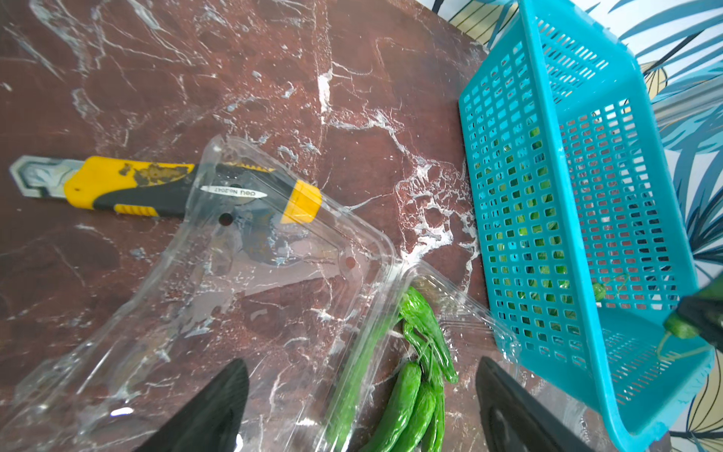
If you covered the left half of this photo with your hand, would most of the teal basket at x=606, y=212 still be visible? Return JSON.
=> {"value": "yes"}
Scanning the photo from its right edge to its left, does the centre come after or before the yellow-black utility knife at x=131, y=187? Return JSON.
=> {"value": "before"}
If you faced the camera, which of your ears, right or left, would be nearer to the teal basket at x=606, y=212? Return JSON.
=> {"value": "left"}
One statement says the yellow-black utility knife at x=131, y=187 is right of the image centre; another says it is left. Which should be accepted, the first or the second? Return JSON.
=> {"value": "the second"}
